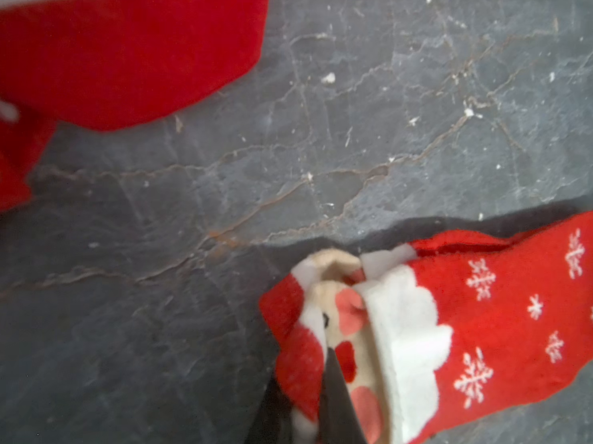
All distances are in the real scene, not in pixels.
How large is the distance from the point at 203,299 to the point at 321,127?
6.9 cm

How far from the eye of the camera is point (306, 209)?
0.324 feet

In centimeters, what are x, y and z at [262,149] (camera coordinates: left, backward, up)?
(1.1, -9.1, 2.3)

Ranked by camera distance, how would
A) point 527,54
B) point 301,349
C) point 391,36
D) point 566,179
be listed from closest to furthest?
point 301,349
point 391,36
point 527,54
point 566,179

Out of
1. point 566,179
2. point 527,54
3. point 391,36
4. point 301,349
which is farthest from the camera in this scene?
point 566,179

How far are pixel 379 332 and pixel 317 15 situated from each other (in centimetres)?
10.5

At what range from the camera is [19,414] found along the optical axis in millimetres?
78

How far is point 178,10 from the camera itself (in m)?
0.07

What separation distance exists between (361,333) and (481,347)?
0.06 m

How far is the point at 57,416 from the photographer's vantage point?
3.18 inches

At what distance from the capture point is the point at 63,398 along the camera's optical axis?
0.08 meters

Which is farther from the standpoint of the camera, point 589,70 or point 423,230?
point 589,70

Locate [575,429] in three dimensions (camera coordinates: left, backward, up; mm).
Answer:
(-190, -180, -133)

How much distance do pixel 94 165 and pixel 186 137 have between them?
1.00 inches

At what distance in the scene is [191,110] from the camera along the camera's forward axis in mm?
83

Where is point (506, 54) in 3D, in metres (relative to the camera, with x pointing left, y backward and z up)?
(-0.101, -0.124, 0.075)

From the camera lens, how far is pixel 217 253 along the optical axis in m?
0.09

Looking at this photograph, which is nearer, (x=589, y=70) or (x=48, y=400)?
(x=48, y=400)

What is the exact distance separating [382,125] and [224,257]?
76mm

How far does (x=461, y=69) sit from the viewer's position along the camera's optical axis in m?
0.12

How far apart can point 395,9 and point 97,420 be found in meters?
0.17

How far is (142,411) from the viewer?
88 mm

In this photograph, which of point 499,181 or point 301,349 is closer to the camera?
point 301,349
